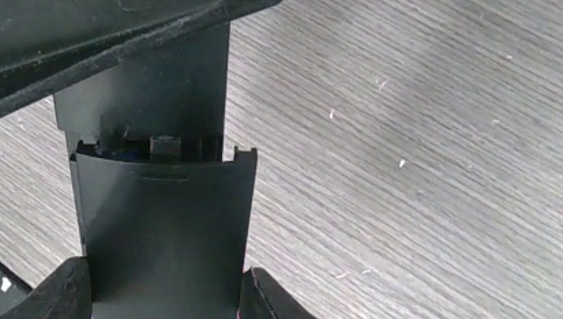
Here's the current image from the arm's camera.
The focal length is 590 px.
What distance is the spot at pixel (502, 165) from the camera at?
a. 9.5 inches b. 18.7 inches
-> a
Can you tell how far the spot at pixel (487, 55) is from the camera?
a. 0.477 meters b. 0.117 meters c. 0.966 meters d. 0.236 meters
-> d
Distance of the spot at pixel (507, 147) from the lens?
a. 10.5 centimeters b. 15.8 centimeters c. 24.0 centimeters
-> c
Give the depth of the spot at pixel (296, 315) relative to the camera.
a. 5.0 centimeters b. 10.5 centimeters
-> b
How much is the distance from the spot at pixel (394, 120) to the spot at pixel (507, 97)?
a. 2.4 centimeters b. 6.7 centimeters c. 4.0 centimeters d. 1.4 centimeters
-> c
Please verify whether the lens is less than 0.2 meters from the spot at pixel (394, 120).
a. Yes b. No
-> b
